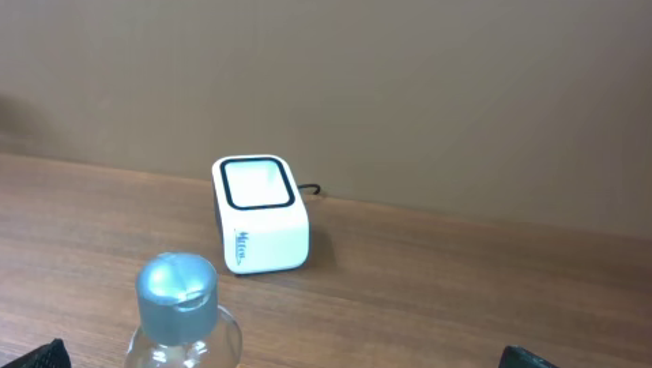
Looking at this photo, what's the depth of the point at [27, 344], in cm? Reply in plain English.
Looking through the camera, the point at [27, 344] is about 32.8 centimeters away.
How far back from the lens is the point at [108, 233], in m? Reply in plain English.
Along the camera's viewing axis, the point at [108, 233] is 0.498 meters out.
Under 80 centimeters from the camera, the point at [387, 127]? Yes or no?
yes
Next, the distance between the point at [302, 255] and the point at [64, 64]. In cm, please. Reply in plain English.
The vector from the point at [302, 255] to the point at [64, 64] has a length of 48.1 centimeters.
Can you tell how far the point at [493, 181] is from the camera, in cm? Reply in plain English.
The point at [493, 181] is at a depth of 60.7 centimeters.
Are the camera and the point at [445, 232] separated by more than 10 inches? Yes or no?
yes
